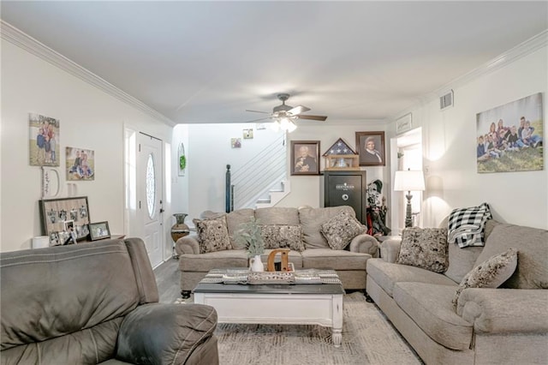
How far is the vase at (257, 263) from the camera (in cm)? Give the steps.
Edge pixels: (256, 254), (256, 272)
Physical span ≈ 17.0 cm
Span in the image = 272 - 254 = 18 px
Focal length ≈ 320 px
Distance = focal length · physical span / span in the image = 320 · 17.0 / 18 = 302.2 cm
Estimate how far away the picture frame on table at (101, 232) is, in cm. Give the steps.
Edge pixels: (89, 232), (109, 229)
Physical span ≈ 21.8 cm
Span in the image = √((109 - 89)² + (232 - 229)²) = 20 px
Distance = focal length · physical span / span in the image = 320 · 21.8 / 20 = 348.8 cm
